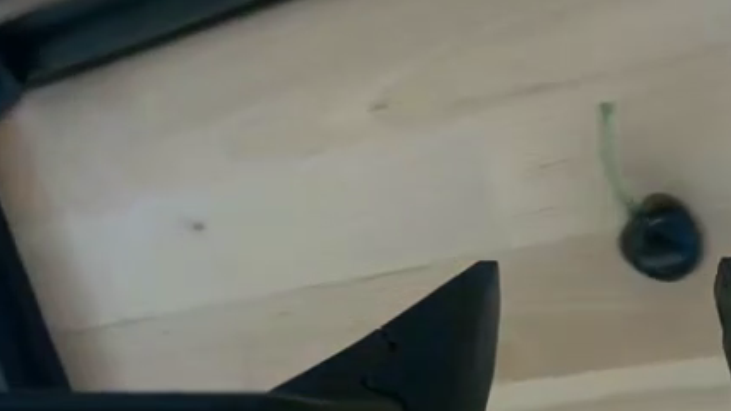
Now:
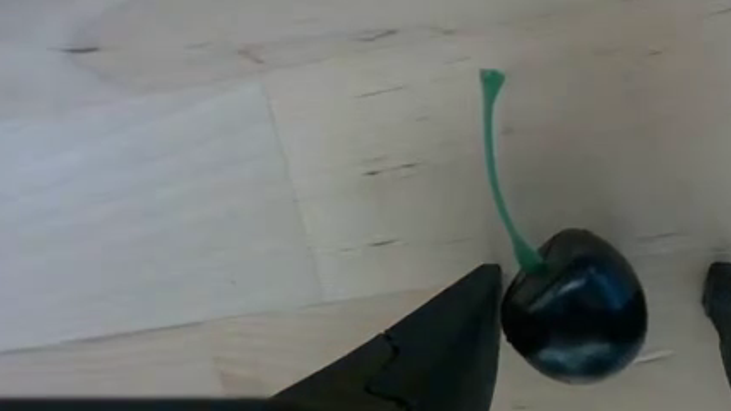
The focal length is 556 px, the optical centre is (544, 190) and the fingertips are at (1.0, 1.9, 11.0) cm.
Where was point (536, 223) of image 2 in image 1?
[640, 187]
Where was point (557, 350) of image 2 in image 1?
[649, 260]
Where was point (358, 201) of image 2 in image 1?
[528, 185]
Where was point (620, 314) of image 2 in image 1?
[688, 245]
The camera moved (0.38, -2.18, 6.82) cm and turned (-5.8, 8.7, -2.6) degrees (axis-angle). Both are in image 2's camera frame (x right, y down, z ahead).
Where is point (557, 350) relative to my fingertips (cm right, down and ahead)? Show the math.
In image 1: (649, 260)
Lens distortion: small
Corrected for the turn = (649, 260) rotated by (5.8, -8.7, 2.6) degrees = (561, 205)
Shift in y = 205 − 350 = -145 px
Pixels from centre = 205 − 190 = 15 px
Depth = (focal length × move down − pixels from centre × move ahead) / shift = (556 × (-2.18) − 15 × 6.82) / (-145) = (-1212.08 − 102.3) / (-145) = -1314.38 / (-145) = 9.1 cm
Right of the camera = (x − centre x) × depth / focal length = (557 − 544) × 9.1 / 556 = 0.2 cm
Down from the camera = (y − centre y) × depth / focal length = (350 − 190) × 9.1 / 556 = 2.6 cm
From the fingertips = (right, down, depth) − fingertips = (0.2, 2.6, 9.1) − (1.0, 1.9, 11.0) = (-0.8, 0.7, -1.9) cm
Would closing now pinch that exact spot? yes
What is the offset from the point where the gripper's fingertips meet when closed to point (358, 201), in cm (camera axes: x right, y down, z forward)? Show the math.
In image 1: (528, 185)
Lens distortion: small
Corrected for the turn = (528, 185) rotated by (5.8, -8.7, 2.6) degrees = (444, 125)
Shift in x = 444 − 358 = 86 px
Pixels from centre = 444 − 544 = -100 px
Depth = (focal length × move right − pixels from centre × move ahead) / shift = (556 × 0.38 − (-100) × 6.82) / 86 = (211.28 − (-682)) / 86 = 893.28 / 86 = 10.4 cm
Right of the camera = (x − centre x) × depth / focal length = (358 − 544) × 10.4 / 556 = -3.5 cm
Down from the camera = (y − centre y) × depth / focal length = (201 − 190) × 10.4 / 556 = 0.2 cm
From the fingertips = (right, down, depth) − fingertips = (-3.5, 0.2, 10.4) − (1.0, 1.9, 11.0) = (-4.5, -1.7, -0.6) cm
Would closing now pinch that exact spot? no
